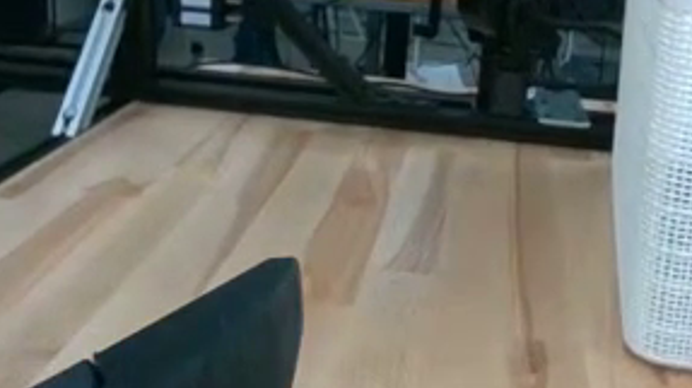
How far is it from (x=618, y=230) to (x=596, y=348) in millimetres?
136

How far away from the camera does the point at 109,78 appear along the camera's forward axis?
79.0cm

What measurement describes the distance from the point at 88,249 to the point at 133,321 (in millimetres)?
96

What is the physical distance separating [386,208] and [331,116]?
20.6cm

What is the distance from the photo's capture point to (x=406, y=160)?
2.251ft

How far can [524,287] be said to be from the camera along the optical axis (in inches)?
19.13

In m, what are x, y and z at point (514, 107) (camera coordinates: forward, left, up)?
(0.749, -0.166, 0.085)

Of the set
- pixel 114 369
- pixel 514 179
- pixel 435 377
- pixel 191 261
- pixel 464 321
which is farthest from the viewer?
pixel 514 179

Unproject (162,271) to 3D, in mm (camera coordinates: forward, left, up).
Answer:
(498, 106, -46)

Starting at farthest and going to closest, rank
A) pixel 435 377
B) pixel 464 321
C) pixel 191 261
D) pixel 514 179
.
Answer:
pixel 514 179 → pixel 191 261 → pixel 464 321 → pixel 435 377

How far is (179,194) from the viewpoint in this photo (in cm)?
60.5

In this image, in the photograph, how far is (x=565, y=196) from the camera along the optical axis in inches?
24.48

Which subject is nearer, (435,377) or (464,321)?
(435,377)

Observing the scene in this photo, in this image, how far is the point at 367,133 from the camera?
752 millimetres

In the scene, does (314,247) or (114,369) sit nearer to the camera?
(114,369)

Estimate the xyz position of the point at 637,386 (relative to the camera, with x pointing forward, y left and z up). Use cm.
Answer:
(39.0, -15.1, -10.1)

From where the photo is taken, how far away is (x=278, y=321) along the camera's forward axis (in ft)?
0.33

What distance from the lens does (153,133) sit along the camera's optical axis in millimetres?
725

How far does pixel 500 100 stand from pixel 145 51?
1.128 ft

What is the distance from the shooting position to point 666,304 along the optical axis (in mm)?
422

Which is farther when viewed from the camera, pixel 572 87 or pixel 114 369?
pixel 572 87

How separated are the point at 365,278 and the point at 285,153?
0.23 m

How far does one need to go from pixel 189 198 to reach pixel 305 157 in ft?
0.40
